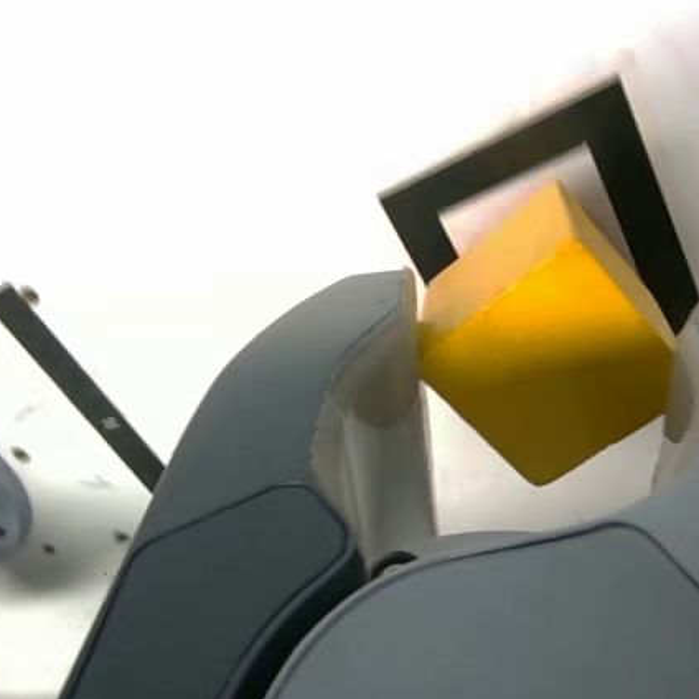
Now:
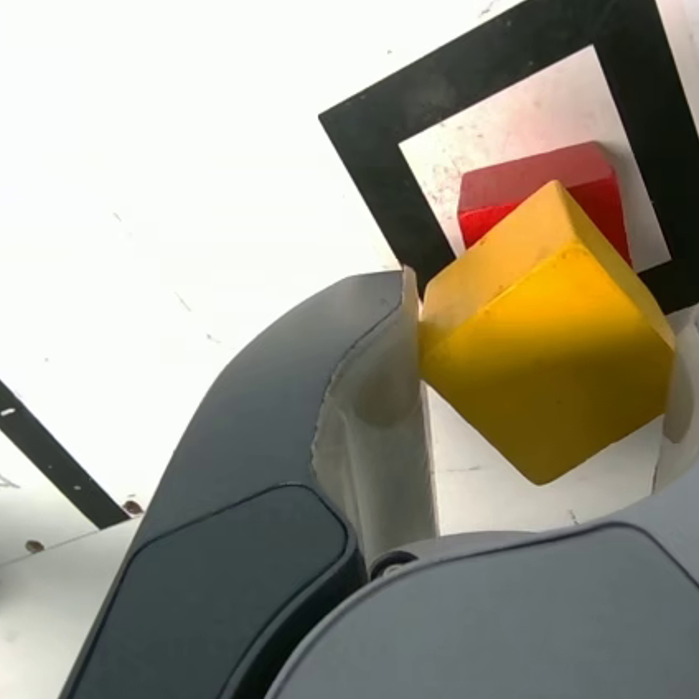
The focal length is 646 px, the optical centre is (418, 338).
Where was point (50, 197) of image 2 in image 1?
[160, 252]
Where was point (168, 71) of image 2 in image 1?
[261, 159]
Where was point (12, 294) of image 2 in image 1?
[122, 327]
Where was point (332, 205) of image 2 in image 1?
[385, 259]
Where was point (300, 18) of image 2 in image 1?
[365, 121]
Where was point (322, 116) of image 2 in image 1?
[379, 195]
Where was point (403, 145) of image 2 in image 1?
[440, 213]
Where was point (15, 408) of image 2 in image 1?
[117, 420]
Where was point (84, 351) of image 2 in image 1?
[178, 374]
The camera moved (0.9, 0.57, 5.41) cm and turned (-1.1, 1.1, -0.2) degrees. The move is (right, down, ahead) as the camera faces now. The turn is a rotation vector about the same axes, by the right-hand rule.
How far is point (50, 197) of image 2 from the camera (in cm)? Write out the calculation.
Match in image 1: (160, 252)
Lens distortion: small
Without the rotation = (160, 252) rotated by (1.1, -1.1, 0.2) degrees = (145, 238)
Shift in x = 145 - 50 = 95 px
Pixels from centre = 145 - 418 = -273 px
Depth = (focal length * move right - pixels from centre * move ahead) / shift = (646 * 0.9 - (-273) * 5.41) / 95 = (581.4 - (-1476.93)) / 95 = 2058.33 / 95 = 21.7 cm
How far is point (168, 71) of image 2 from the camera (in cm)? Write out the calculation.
Match in image 1: (261, 159)
Lens distortion: small
Without the rotation = (261, 159) rotated by (1.1, -1.1, 0.2) degrees = (248, 144)
Shift in x = 248 - 168 = 80 px
Pixels from centre = 248 - 418 = -170 px
Depth = (focal length * move right - pixels from centre * move ahead) / shift = (646 * 0.9 - (-170) * 5.41) / 80 = (581.4 - (-919.7)) / 80 = 1501.1 / 80 = 18.8 cm
